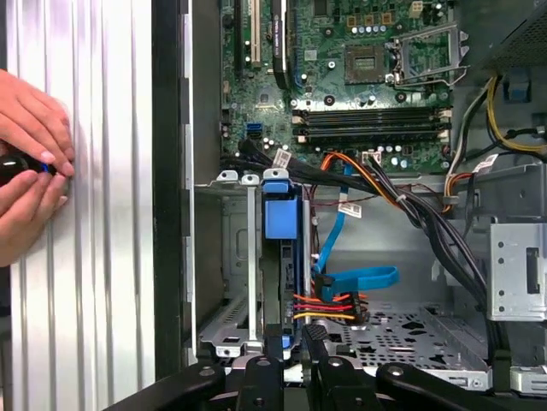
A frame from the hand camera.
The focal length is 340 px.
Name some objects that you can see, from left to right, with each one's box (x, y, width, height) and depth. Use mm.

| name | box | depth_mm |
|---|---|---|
| silver metal bracket | [200, 294, 48, 64] | 259 |
| silver metal bracket | [216, 170, 22, 12] | 245 |
| green motherboard | [221, 0, 230, 174] | 368 |
| black ram slot | [233, 0, 11, 78] | 375 |
| silver metal bracket | [241, 174, 19, 13] | 239 |
| silver metal bracket | [263, 168, 26, 12] | 233 |
| black ram slot | [271, 0, 20, 90] | 307 |
| black ram slot | [293, 107, 146, 12] | 351 |
| black ram slot | [295, 124, 155, 21] | 330 |
| black ram slot | [306, 117, 135, 11] | 360 |
| silver metal bracket | [389, 21, 80, 65] | 355 |
| yellow cable | [487, 80, 60, 72] | 330 |
| silver metal bracket | [488, 223, 59, 99] | 209 |

